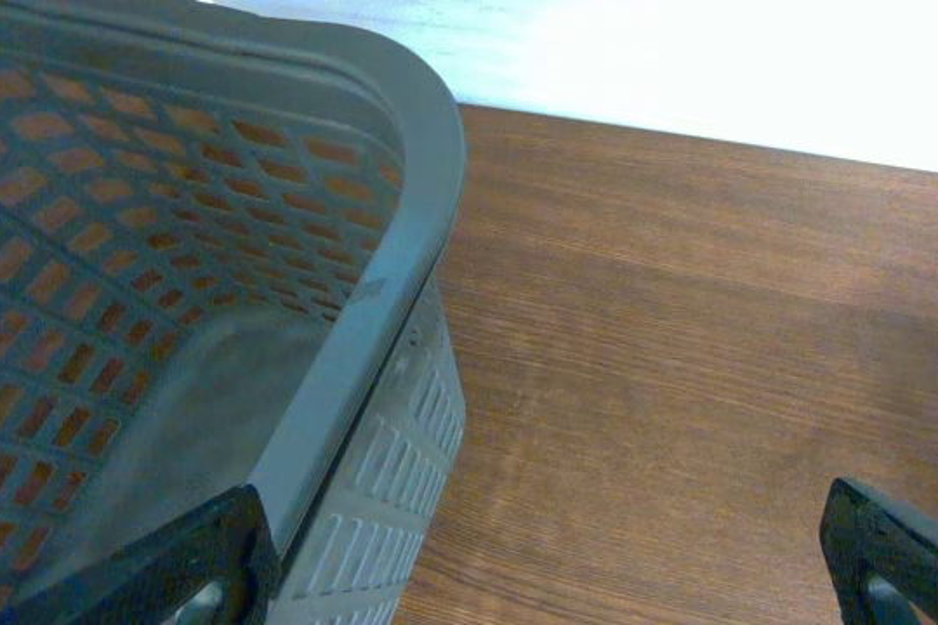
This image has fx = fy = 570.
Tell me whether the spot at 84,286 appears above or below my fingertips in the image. above
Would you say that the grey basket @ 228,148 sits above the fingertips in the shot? yes
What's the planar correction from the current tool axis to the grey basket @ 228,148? 152 millimeters to the left; 26 millimeters up
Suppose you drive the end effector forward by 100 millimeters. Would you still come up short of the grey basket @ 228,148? yes
